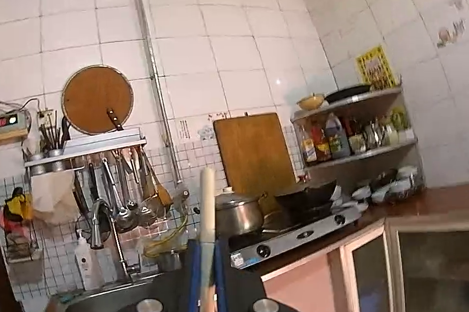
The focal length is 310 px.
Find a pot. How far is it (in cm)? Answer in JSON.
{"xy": [239, 215], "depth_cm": 124.4}
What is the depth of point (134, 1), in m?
1.677
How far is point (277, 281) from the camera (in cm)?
111.6
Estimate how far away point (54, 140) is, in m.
1.353
